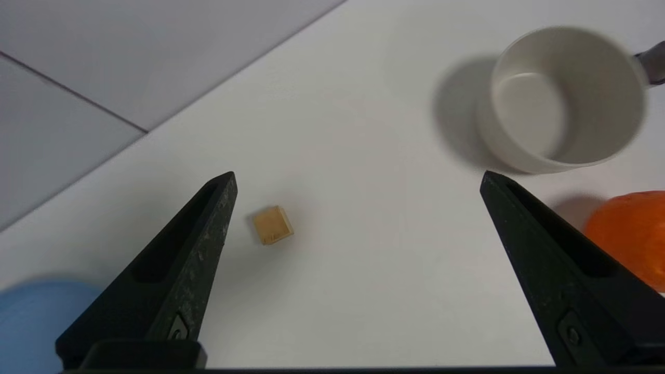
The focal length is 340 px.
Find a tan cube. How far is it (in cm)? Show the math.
Location: (271, 224)
Edge pixels: (265, 210), (279, 240)
Apparent size = sqrt((279 - 265)**2 + (240 - 210)**2) = 33 px
True size ~ 2.8 cm
Distance from the camera = focal length * true size / apparent size = 340 * 2.8 / 33 = 28.8 cm
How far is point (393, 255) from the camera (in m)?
0.295
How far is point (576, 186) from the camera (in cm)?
29.2
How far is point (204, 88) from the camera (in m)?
0.330
